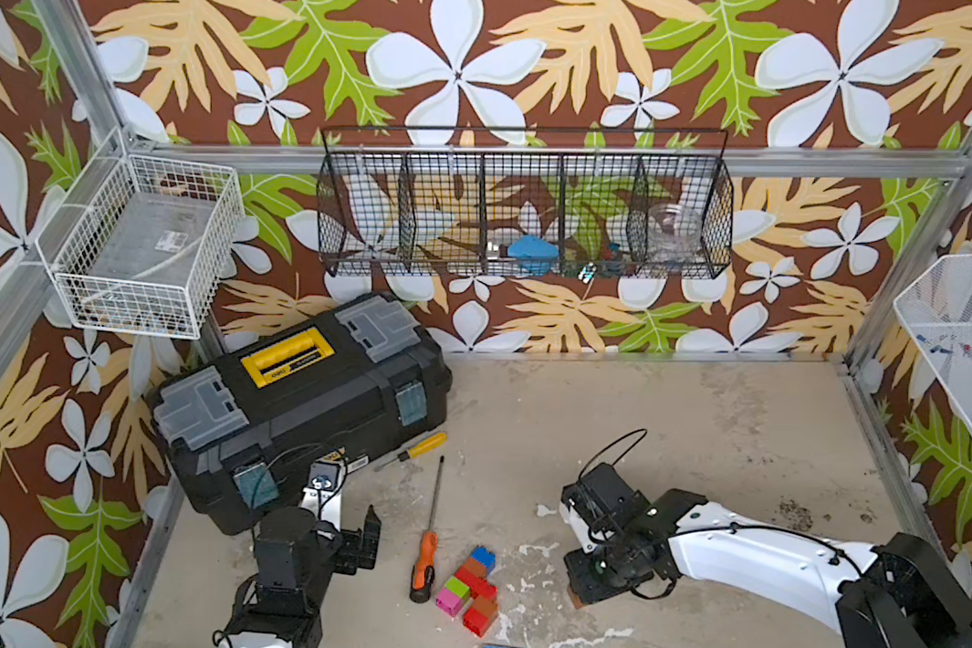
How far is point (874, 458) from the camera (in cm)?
112.1
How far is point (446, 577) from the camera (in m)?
0.942
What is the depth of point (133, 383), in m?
1.003
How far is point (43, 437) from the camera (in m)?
0.789
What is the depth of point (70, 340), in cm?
84.1
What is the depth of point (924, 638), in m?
0.496
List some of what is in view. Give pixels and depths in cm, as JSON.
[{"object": "red long lego brick", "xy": [478, 585], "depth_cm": 92.3}, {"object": "small yellow handled screwdriver", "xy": [419, 449], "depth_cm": 109.0}, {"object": "black wire basket", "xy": [527, 203], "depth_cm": 101.8}, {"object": "orange black handled screwdriver", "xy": [423, 577], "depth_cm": 92.8}, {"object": "black deli toolbox", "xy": [264, 423], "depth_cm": 90.3}, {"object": "blue object in basket", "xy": [535, 255], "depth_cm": 96.2}]
